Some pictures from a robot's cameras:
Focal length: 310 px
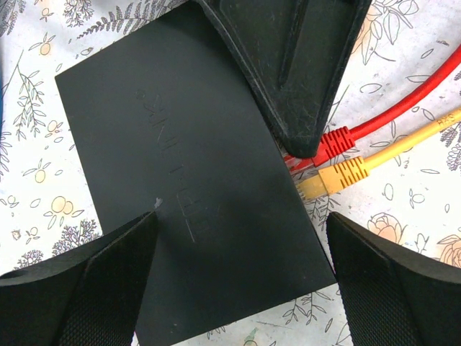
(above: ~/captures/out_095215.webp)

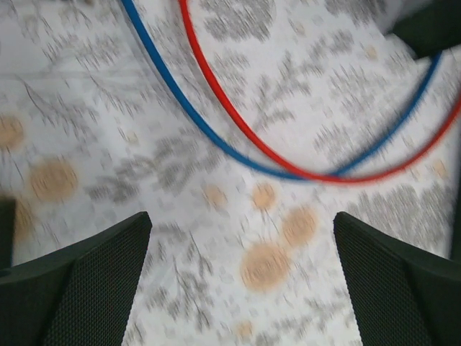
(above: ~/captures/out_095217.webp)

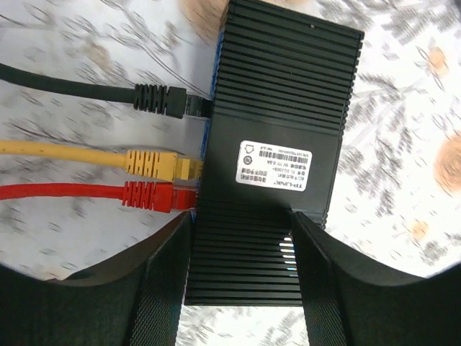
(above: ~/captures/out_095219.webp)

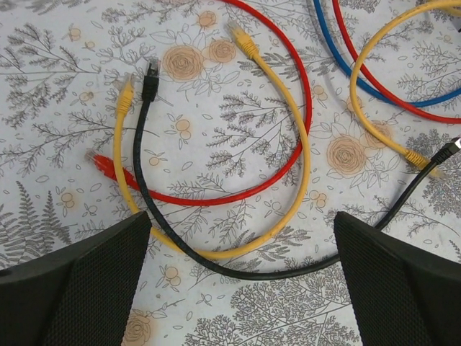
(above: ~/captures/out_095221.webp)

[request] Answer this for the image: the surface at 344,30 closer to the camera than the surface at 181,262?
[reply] no
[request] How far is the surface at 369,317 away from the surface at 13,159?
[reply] 297 millimetres
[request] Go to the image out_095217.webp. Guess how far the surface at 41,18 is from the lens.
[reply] 198 millimetres
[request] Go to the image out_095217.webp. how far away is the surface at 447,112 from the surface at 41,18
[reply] 319 millimetres
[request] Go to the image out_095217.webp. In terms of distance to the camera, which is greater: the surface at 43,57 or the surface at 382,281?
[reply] the surface at 43,57
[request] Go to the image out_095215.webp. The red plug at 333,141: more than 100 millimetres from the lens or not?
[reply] yes
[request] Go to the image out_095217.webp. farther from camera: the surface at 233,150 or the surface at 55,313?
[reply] the surface at 233,150
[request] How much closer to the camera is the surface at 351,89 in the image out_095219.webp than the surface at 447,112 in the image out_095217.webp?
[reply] 119 millimetres
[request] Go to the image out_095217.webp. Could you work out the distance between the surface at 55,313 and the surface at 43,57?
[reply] 179 millimetres
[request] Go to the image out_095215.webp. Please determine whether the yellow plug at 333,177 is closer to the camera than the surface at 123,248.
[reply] no
